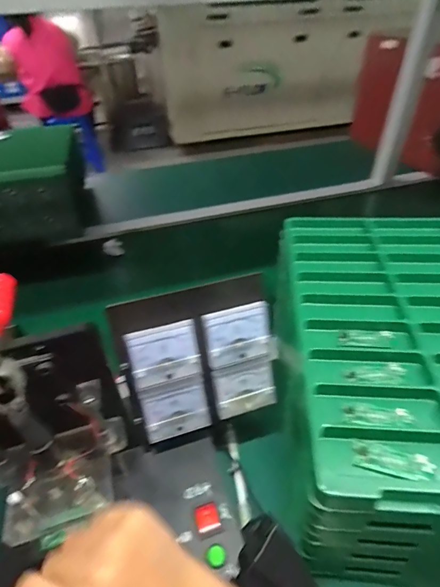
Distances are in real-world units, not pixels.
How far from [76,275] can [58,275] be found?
3.7cm

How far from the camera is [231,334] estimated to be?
0.365 m

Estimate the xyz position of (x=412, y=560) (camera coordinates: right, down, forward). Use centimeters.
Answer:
(16.7, 23.3, 31.6)

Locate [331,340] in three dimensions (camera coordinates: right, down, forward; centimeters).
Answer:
(11.8, 5.0, 38.4)

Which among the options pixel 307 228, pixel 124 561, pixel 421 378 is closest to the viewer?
pixel 124 561

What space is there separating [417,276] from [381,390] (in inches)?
7.24

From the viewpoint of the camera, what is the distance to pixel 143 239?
79.3 cm

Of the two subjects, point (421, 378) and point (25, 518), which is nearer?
point (25, 518)

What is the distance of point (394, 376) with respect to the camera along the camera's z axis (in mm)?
346

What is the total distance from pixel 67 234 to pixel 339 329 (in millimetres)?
625

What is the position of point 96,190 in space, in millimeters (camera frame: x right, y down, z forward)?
(-341, -284, 1005)

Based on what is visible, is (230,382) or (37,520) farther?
(230,382)

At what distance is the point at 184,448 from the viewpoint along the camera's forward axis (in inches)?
15.76

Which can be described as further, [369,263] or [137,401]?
[369,263]

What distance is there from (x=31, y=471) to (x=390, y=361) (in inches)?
13.34

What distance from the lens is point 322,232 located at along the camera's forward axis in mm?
522

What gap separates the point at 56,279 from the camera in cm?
75.2

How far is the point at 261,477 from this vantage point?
0.430m

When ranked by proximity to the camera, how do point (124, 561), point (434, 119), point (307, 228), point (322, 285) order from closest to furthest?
1. point (124, 561)
2. point (322, 285)
3. point (307, 228)
4. point (434, 119)

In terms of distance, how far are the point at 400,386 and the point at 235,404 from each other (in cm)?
16.3

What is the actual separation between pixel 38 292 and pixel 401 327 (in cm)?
65.8

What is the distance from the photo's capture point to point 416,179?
39.55 inches

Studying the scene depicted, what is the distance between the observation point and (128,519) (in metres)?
0.227
